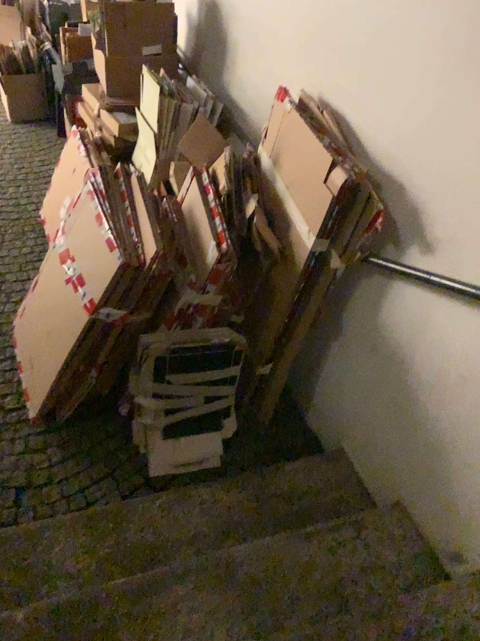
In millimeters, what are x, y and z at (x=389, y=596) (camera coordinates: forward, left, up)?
(1580, -433, -801)

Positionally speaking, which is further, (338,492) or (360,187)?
(338,492)

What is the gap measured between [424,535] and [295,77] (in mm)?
1673

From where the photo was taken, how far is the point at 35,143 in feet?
12.7

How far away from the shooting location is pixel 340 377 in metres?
2.04

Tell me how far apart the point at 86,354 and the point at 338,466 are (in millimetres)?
1051

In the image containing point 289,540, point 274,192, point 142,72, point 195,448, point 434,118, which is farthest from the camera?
point 142,72

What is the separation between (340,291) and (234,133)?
102 centimetres

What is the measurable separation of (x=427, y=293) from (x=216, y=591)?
41.4 inches

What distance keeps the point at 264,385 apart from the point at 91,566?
3.02 ft

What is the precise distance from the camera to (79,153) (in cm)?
264

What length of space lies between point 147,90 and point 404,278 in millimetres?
1613

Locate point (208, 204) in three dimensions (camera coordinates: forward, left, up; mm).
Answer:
(2019, 117, 433)

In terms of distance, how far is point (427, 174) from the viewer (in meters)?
1.50

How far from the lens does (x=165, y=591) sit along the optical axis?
5.08ft

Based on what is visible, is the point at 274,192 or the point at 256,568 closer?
the point at 256,568

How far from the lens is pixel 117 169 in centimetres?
218

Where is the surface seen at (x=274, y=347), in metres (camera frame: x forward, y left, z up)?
(2.11, -0.14, -0.10)

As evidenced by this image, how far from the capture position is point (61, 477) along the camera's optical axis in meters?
2.07

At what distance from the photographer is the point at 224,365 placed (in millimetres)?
2116

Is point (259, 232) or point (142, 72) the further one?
point (142, 72)

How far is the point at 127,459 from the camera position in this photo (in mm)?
2163

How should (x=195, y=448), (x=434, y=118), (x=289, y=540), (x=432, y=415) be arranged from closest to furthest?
(x=434, y=118) → (x=432, y=415) → (x=289, y=540) → (x=195, y=448)
